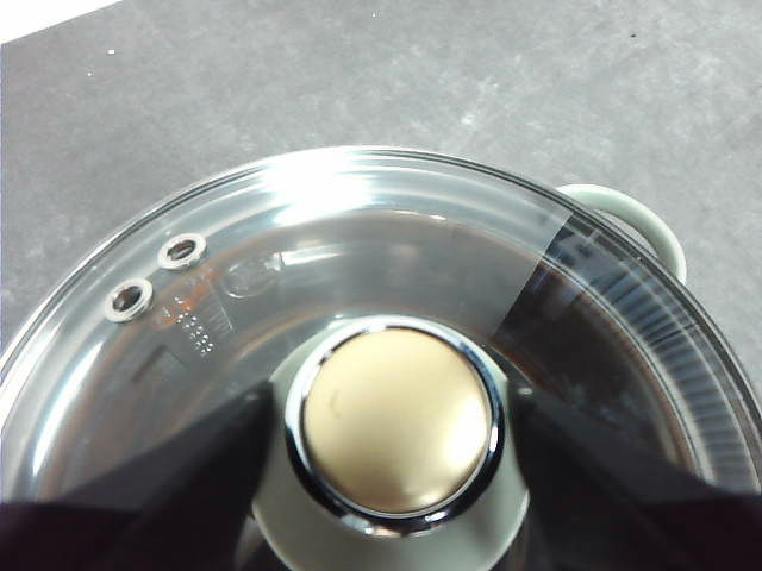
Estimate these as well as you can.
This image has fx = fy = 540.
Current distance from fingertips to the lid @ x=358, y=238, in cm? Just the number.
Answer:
9.2
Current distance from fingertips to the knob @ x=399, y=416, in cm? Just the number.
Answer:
2.4
